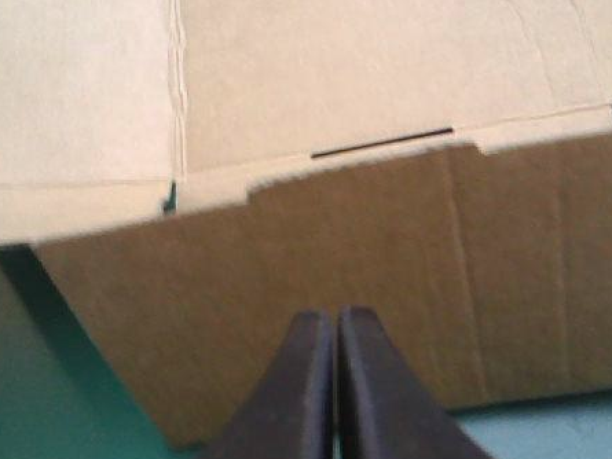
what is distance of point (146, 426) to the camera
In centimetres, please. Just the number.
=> 25.3
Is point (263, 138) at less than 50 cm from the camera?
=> yes
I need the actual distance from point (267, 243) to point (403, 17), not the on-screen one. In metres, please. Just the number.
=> 0.188
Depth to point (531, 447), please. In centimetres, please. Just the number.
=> 23.1
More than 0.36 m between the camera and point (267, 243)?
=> no
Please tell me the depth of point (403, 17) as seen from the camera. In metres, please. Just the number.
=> 0.318
